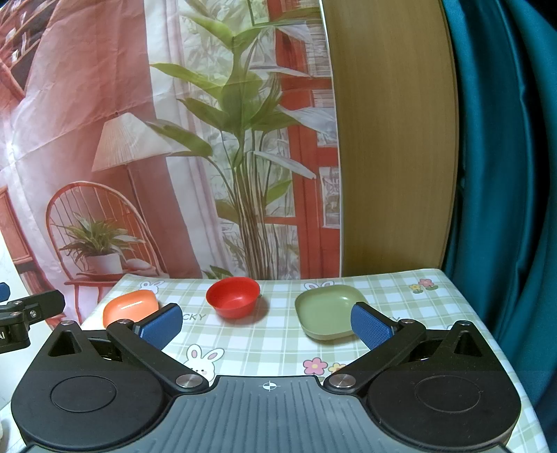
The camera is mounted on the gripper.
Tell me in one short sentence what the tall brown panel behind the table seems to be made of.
It seems to be made of wood.

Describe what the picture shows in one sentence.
A black and grey robot gripper with blue-tipped fingers reaches over a table with a pale checked cover holding an orange dish, a red bowl and a green dish, in front of a printed backdrop of a plant and a chair, with a teal curtain on the right.

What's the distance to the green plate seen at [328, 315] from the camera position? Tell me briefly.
53.2 cm.

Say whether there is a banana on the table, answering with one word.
No

